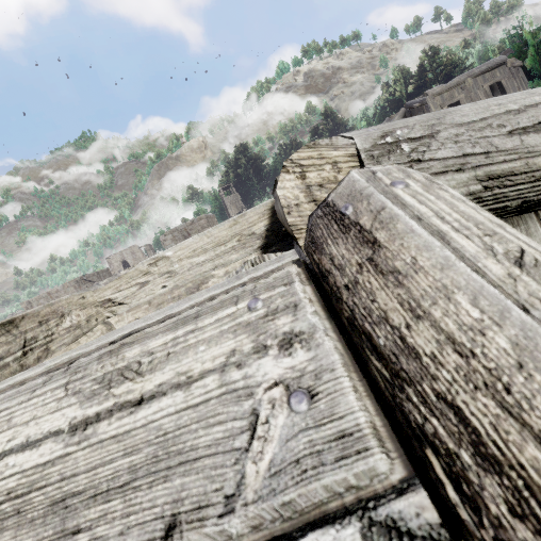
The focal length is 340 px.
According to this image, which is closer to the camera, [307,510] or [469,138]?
[307,510]

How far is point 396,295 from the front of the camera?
1.98 feet

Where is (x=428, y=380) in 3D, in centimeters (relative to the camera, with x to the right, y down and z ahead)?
(24, 16, 50)

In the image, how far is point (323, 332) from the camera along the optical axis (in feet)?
2.38

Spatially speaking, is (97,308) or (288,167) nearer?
(288,167)

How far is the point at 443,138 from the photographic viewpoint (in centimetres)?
103

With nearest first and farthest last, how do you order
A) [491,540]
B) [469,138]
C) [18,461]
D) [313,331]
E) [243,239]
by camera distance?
[491,540], [313,331], [18,461], [469,138], [243,239]

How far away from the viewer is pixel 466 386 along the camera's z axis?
0.46m

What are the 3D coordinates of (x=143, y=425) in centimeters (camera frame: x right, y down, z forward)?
(-27, 32, 74)

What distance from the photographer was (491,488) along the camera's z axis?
41 centimetres

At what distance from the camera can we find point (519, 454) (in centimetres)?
40

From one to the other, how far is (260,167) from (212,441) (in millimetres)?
76292

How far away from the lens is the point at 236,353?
2.55 feet

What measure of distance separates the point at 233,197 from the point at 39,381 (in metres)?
73.3

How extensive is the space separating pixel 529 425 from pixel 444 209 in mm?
406

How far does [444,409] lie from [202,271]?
316 centimetres

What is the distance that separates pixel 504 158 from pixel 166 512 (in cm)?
123

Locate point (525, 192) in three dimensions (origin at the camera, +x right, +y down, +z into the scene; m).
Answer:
(0.81, -0.25, 1.05)

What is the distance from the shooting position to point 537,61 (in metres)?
19.7

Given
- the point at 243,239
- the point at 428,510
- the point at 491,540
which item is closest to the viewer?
the point at 491,540

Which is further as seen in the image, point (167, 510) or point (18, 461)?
point (18, 461)

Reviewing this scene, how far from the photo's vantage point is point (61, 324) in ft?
9.75

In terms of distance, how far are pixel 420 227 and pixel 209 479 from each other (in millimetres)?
586
